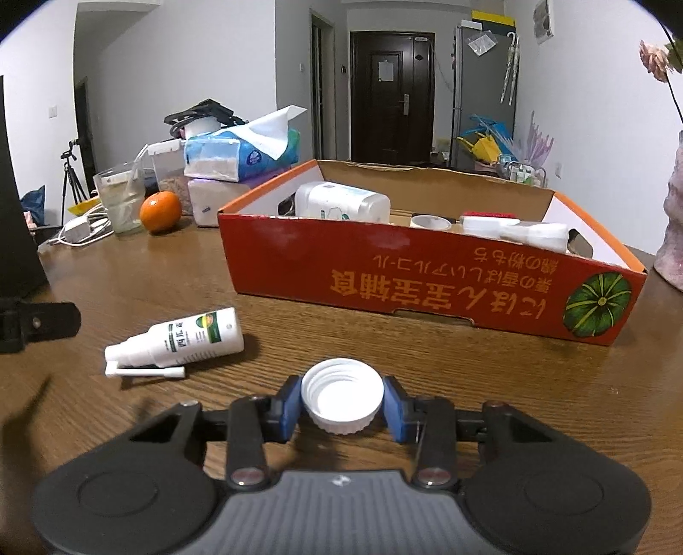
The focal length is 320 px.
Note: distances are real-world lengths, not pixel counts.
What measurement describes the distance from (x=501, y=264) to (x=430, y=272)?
47 millimetres

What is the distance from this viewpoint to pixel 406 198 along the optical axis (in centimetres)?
38.7

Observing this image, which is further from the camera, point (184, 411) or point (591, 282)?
point (591, 282)

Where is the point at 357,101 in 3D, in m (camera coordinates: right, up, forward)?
(0.207, 2.902, 3.791)

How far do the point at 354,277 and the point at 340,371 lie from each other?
85 millimetres

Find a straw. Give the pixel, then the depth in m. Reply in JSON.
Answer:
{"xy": [138, 161], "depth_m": 0.371}

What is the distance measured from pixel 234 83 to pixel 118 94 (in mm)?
1643

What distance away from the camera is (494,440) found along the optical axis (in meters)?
0.069

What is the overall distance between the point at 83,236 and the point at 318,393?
0.536 metres

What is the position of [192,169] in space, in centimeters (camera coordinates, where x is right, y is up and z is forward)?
(-19.3, 17.8, 34.9)

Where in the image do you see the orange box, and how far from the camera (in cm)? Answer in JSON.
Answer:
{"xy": [427, 278], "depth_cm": 20.0}

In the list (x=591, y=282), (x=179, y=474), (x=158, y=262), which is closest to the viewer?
(x=179, y=474)

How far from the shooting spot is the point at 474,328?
0.215 meters

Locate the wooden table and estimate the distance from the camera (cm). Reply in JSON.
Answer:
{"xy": [384, 342], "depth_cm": 20.5}

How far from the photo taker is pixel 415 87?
11.410 feet

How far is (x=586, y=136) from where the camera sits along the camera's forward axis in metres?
0.948

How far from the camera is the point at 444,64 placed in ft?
10.364

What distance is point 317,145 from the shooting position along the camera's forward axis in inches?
128.13

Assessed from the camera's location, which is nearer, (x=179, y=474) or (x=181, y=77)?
(x=179, y=474)

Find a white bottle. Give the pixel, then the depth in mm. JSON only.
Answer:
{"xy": [342, 203], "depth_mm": 259}

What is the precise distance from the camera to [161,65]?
201.5 cm
